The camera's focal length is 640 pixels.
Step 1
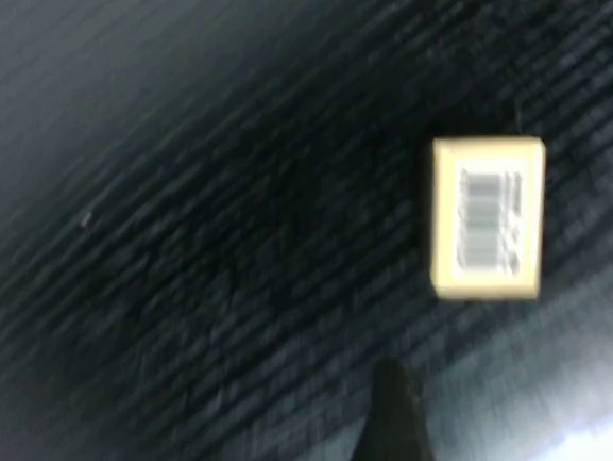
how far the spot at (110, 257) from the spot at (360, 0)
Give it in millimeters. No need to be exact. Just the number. 90
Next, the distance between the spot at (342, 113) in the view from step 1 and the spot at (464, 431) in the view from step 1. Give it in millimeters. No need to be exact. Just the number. 85
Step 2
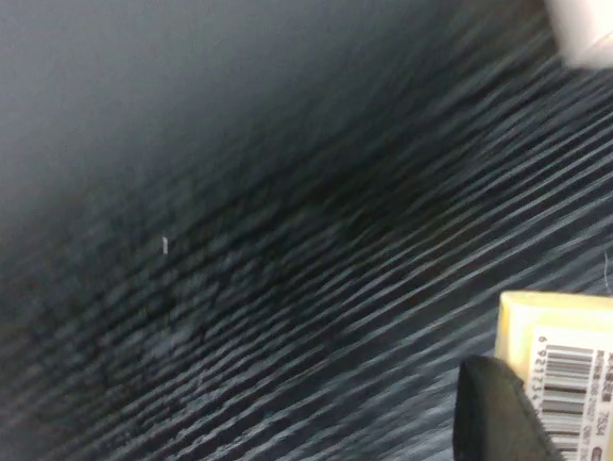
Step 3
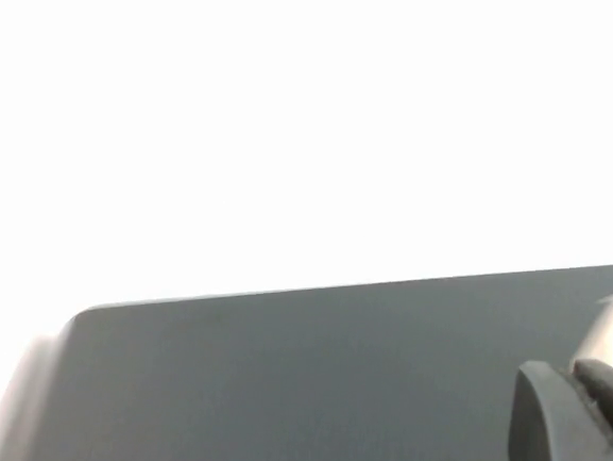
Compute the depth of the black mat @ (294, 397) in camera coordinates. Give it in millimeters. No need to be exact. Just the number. 495
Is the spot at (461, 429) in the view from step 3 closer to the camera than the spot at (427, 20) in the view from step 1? no
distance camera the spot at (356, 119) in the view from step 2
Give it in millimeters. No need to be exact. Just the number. 172
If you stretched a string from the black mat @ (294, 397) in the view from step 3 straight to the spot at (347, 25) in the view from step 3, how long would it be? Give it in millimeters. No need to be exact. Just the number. 298
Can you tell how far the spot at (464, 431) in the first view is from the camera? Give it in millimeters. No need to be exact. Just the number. 162
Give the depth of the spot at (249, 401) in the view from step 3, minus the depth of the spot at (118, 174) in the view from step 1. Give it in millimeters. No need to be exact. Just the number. 327
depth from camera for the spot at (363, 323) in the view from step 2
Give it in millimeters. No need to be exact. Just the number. 179
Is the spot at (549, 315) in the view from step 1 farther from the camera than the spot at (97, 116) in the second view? no
